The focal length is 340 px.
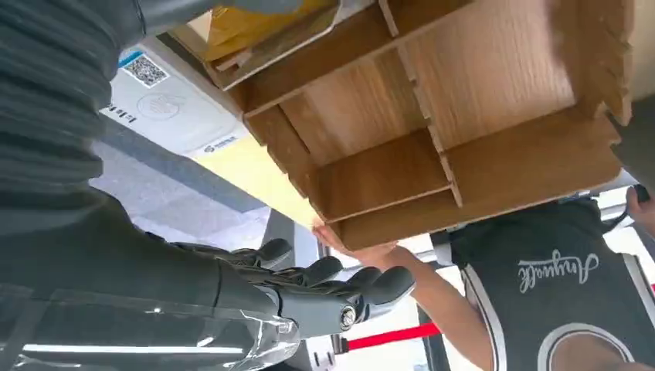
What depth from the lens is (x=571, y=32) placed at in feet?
0.660

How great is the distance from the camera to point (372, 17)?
0.619 feet

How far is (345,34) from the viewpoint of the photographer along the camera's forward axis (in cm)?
19.3

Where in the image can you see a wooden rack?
[463, 93]

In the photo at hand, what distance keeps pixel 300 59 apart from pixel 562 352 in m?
0.779

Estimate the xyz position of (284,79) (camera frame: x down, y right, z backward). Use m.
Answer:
(-0.066, -0.026, -0.202)

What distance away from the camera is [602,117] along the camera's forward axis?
223 mm

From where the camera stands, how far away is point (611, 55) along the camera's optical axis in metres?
0.178

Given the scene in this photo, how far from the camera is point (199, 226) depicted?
7.346 feet

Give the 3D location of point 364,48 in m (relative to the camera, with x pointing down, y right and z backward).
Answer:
(-0.075, 0.020, -0.180)

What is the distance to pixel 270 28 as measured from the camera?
0.179 meters

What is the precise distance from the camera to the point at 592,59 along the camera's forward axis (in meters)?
0.197
